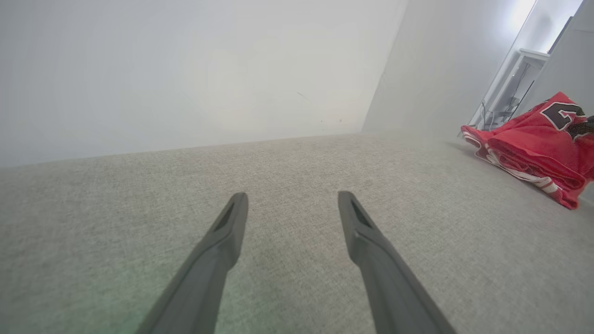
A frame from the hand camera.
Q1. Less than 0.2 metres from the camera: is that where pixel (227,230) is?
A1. Yes.

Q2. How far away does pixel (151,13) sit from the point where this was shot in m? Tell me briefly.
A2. I'd estimate 0.281 metres.

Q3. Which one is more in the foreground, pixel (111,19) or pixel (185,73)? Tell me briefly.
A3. Pixel (111,19), by the look of it.

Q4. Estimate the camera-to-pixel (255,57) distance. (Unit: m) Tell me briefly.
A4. It's 0.387 metres away.

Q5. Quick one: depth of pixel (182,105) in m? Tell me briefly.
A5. Close to 0.361 metres.

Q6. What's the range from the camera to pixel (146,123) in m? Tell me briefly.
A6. I'd say 0.346 metres.

